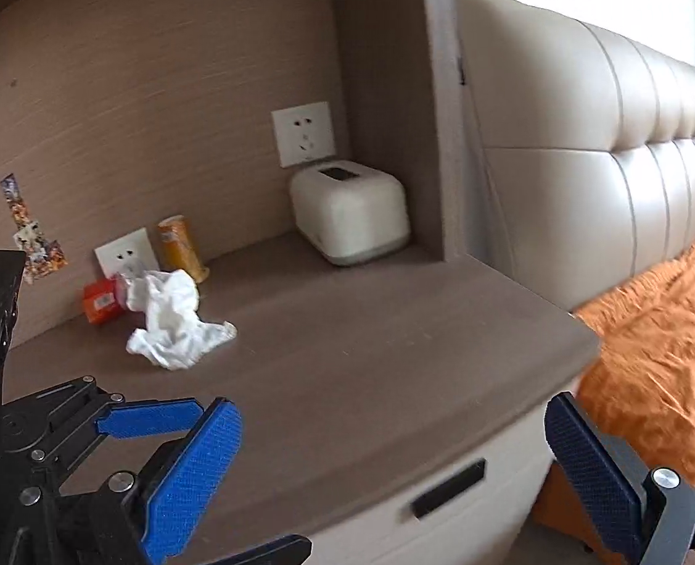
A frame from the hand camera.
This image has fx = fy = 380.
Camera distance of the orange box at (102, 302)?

42.9 centimetres

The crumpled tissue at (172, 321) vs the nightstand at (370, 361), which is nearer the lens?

The nightstand

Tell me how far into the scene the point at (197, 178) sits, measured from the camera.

49.3 centimetres

